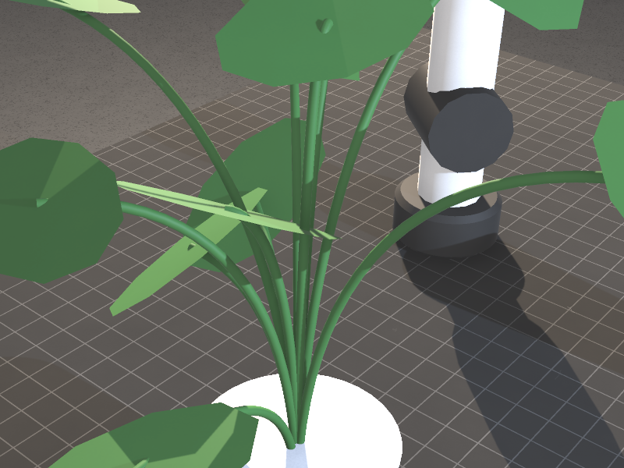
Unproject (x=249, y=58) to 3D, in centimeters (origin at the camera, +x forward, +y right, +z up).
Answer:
(34.2, -2.1, 5.9)

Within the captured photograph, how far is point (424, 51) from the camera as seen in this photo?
3.446ft

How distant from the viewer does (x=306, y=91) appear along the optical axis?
95.5 cm

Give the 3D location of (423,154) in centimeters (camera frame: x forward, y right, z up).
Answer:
(70.0, 7.8, 5.5)

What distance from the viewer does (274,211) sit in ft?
1.587

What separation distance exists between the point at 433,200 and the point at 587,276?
0.389 feet

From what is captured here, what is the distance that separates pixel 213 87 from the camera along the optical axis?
297.6cm

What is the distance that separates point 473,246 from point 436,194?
4.4 cm

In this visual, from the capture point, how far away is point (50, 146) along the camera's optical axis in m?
0.369

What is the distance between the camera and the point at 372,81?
3.213 ft

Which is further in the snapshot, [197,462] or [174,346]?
[174,346]

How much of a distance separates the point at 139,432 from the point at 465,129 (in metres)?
0.373

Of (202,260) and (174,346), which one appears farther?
(174,346)

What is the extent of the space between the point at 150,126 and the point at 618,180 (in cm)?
250.7

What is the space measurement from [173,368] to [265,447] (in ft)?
0.599

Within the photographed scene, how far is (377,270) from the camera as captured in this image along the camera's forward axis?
69.8cm

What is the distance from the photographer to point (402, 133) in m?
0.882

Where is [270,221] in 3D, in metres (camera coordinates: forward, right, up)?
(0.382, -0.016, 0.005)

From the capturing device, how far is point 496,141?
67.1 cm

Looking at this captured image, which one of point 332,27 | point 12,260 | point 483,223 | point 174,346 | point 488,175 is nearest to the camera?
point 12,260

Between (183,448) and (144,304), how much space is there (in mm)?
322

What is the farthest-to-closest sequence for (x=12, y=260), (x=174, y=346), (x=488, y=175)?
(x=488, y=175) > (x=174, y=346) > (x=12, y=260)
